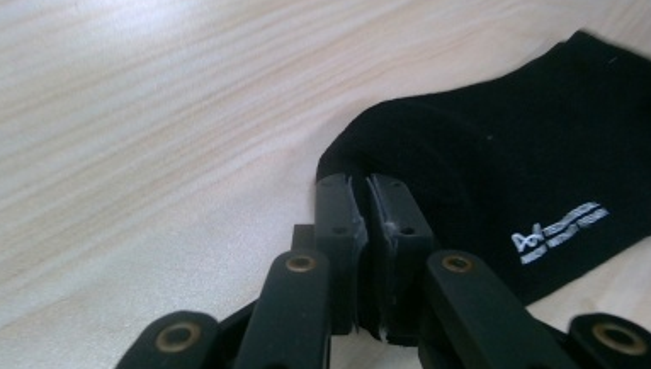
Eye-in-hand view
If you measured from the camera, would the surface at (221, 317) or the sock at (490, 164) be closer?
the surface at (221, 317)
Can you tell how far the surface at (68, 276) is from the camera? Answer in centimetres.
around 10.2cm
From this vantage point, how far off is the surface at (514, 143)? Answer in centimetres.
around 14.0cm
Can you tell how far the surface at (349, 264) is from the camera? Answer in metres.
around 0.078m
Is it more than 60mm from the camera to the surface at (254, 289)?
yes
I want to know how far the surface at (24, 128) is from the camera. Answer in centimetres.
around 11.6cm
